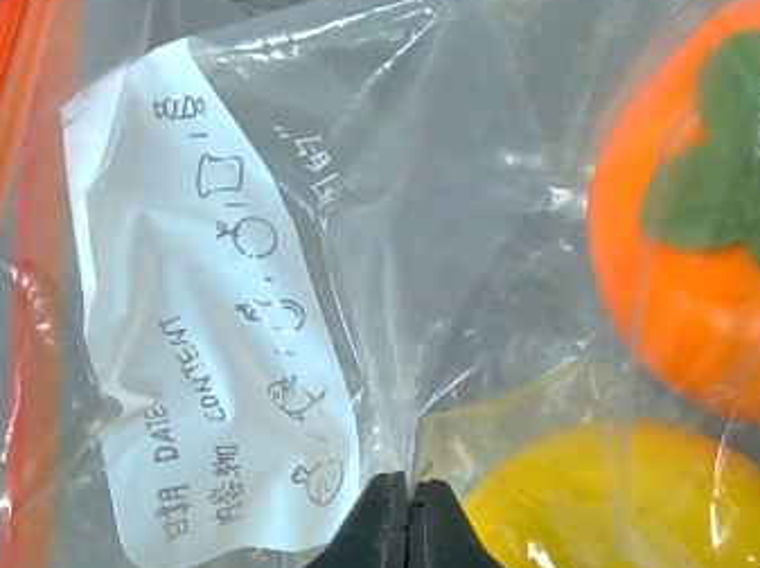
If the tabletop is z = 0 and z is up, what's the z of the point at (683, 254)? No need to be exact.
58 millimetres
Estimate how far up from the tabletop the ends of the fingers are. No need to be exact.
95 millimetres
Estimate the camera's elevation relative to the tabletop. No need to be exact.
219 millimetres
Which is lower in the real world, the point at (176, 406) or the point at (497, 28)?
the point at (497, 28)
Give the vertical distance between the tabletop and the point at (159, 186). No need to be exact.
99 millimetres
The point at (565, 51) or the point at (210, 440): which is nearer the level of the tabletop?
the point at (565, 51)
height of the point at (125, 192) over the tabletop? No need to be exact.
104 millimetres
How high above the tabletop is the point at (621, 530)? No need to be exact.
55 millimetres
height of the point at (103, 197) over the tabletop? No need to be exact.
107 millimetres
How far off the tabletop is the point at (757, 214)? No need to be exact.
59 millimetres
